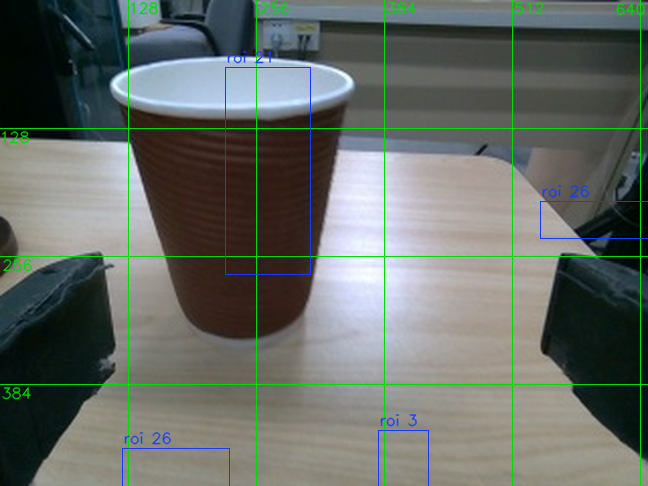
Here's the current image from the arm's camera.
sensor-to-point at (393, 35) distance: 133.2 cm.
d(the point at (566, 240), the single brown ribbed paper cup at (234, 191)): 24.0 cm.
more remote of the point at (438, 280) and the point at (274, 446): The point at (438, 280).
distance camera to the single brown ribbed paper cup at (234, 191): 14.3 cm.
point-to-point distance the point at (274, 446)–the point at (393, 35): 138.5 cm.
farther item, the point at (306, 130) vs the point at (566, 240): The point at (566, 240).
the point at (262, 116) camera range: 12.8 cm.
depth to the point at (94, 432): 15.3 cm.
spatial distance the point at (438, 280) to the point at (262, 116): 15.6 cm.
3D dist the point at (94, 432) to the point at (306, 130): 13.1 cm.
